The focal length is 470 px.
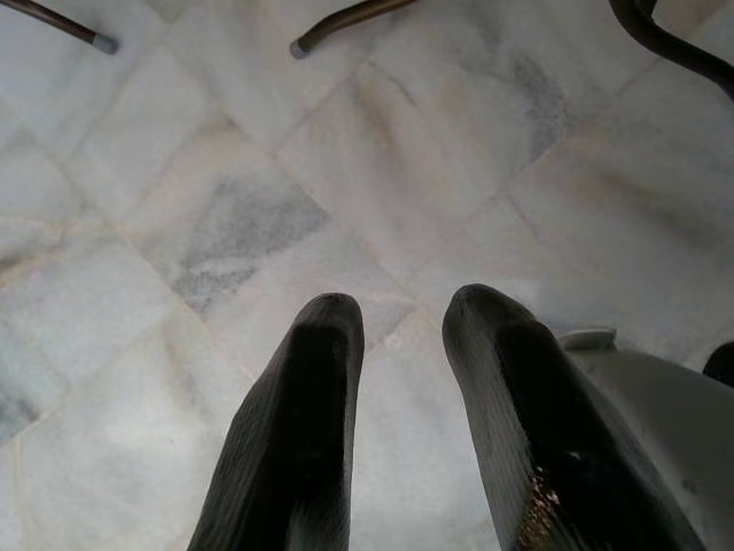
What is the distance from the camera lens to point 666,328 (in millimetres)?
609

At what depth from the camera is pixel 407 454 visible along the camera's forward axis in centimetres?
64.3

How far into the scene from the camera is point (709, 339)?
601 mm

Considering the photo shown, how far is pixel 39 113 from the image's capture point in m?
0.80

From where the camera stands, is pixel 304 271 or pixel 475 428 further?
pixel 304 271

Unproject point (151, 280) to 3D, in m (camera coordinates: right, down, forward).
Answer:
(-0.338, 0.008, 0.721)

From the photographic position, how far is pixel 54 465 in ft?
2.40

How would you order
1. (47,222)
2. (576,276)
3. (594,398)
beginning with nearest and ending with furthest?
1. (594,398)
2. (576,276)
3. (47,222)

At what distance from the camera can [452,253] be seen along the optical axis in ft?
2.14

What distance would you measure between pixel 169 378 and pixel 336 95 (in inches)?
19.36

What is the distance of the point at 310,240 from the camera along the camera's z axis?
0.68m

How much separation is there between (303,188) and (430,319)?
0.27 meters

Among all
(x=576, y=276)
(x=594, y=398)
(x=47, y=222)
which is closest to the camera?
(x=594, y=398)

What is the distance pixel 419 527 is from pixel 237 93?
0.68m

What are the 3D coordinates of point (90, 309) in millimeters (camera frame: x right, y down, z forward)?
(-443, 53, 736)

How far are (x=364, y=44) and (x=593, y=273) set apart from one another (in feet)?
1.52

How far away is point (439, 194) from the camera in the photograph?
66.0 cm

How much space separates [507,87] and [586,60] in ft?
0.37

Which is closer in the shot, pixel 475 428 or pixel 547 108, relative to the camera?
pixel 475 428

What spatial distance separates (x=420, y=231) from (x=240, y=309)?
0.944ft

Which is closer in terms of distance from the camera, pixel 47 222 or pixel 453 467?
pixel 453 467

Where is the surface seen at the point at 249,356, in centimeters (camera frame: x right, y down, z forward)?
(-17.9, 11.9, 68.8)

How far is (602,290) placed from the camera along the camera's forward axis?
622 millimetres
